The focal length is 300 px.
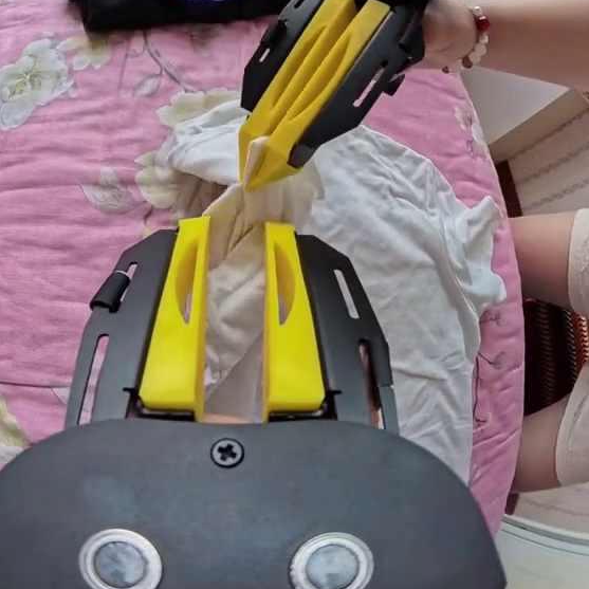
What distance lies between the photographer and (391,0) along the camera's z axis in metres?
0.083

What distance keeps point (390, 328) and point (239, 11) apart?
0.347 meters

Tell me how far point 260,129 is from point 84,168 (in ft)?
0.512

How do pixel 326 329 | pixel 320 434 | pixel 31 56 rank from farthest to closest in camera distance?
pixel 31 56, pixel 326 329, pixel 320 434

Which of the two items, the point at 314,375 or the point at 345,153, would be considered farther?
the point at 345,153

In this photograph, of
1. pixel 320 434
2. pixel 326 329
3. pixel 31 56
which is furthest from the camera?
pixel 31 56

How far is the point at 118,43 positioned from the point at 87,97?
71mm

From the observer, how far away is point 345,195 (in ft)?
0.805

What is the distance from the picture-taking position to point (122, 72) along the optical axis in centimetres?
17.6

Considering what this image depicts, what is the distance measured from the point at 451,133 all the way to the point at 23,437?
0.515 m

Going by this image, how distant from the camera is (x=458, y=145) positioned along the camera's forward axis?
1.021ft

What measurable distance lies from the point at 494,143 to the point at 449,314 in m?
1.034

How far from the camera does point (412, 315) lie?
25.9 centimetres

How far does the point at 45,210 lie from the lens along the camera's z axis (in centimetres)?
15.9

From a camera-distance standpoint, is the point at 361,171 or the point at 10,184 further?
the point at 361,171

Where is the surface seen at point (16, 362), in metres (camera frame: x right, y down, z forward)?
(-0.187, 0.062, 0.150)

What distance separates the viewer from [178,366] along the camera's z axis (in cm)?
7.0

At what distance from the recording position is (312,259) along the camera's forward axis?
102 mm

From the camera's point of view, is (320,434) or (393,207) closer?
(320,434)

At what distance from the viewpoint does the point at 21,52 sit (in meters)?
0.135

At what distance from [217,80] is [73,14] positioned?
19.2 cm

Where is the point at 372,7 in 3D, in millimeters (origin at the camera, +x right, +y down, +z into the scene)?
(40, -114, 84)

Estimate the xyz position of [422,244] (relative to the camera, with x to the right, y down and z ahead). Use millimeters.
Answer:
(121, -41, 267)
